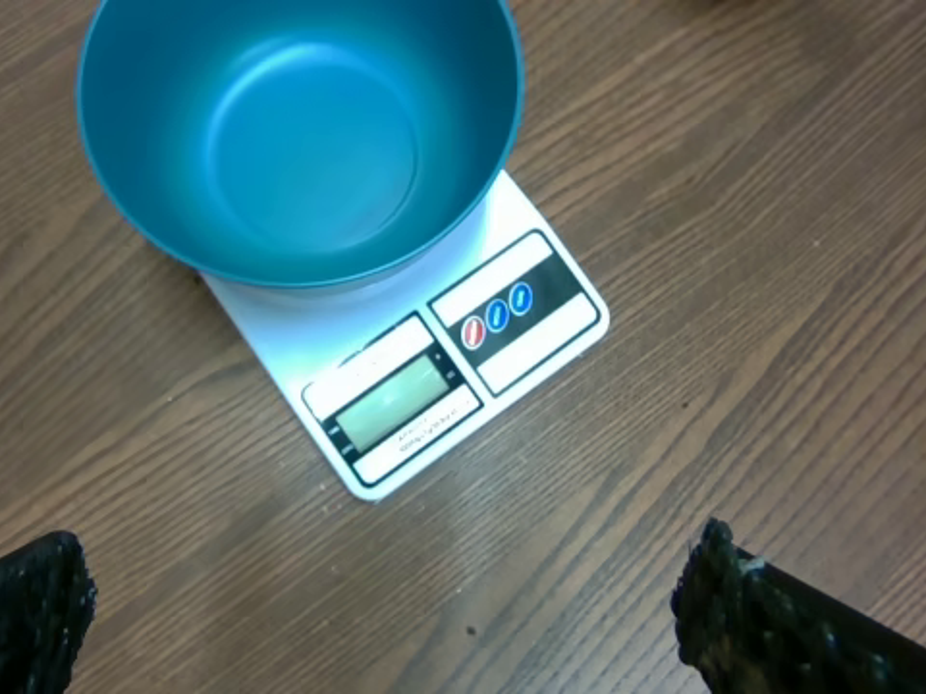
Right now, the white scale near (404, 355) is twenty centimetres from the gripper tips.
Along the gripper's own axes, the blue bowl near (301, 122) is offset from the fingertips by four centimetres left, four centimetres up and twenty-four centimetres forward.
